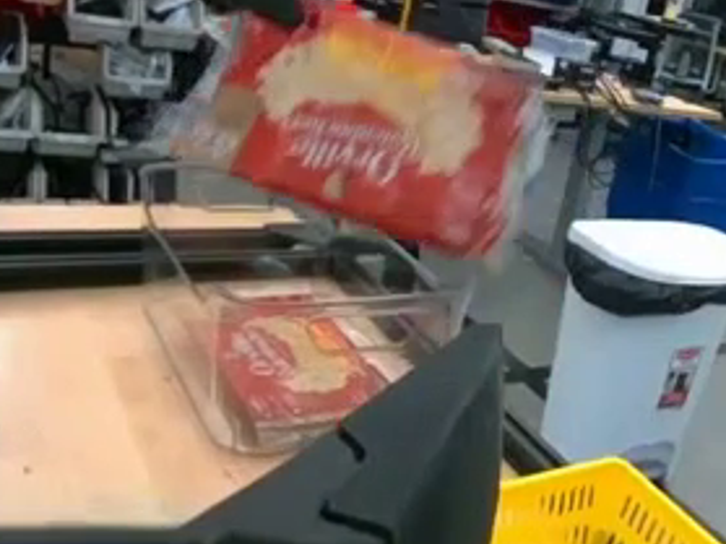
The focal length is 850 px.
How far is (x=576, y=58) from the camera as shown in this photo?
300.7 centimetres

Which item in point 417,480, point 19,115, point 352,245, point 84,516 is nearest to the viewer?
point 417,480

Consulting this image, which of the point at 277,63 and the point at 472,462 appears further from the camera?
the point at 277,63

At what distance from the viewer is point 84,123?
2.398 m

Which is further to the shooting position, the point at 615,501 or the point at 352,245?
the point at 352,245

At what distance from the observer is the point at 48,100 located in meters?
2.342

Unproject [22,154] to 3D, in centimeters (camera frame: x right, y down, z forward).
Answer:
(-82.7, -29.8, 230.4)

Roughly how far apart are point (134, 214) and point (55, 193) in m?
1.674

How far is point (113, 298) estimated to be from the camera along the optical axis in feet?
2.330

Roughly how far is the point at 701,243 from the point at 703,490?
0.669 meters

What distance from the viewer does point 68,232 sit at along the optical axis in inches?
30.64

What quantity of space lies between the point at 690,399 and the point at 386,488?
81.88 inches

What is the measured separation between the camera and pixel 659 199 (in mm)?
3246

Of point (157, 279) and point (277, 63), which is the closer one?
point (277, 63)

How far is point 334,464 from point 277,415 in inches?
17.99

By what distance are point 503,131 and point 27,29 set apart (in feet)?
7.034

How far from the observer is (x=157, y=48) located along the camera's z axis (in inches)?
91.72

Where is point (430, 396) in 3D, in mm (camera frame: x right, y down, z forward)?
(7, 12, 83)

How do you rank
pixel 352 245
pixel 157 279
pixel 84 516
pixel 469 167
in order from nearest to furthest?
pixel 469 167 < pixel 84 516 < pixel 157 279 < pixel 352 245

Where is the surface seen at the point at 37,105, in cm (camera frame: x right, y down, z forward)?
(-79.2, -42.3, 229.4)

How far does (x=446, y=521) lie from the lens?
7.5 centimetres

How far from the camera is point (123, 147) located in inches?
95.25

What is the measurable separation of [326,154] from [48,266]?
0.352 m
